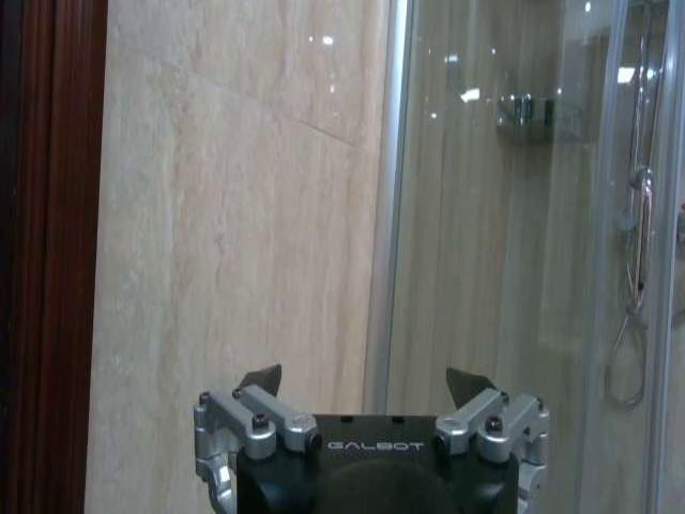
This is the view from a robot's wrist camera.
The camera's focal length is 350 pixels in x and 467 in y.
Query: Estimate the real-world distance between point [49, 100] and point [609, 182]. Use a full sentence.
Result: The distance separating point [49, 100] and point [609, 182] is roughly 0.69 metres.
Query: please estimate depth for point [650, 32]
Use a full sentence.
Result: In camera coordinates, point [650, 32] has a depth of 0.48 metres.
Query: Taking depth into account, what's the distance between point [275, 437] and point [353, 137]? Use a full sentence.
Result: A string stretched from point [275, 437] to point [353, 137] would measure 0.60 metres.
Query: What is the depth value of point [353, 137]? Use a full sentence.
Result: The distance between the lens and point [353, 137] is 0.67 metres.
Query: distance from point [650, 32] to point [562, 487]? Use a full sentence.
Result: The Euclidean distance from point [650, 32] to point [562, 487] measures 0.50 metres.
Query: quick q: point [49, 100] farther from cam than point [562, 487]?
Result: No.
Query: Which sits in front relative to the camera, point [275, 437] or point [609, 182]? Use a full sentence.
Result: For point [275, 437] versus point [609, 182], closer to the camera is point [275, 437].
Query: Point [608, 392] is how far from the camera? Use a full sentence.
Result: The range from the camera to point [608, 392] is 0.50 metres.
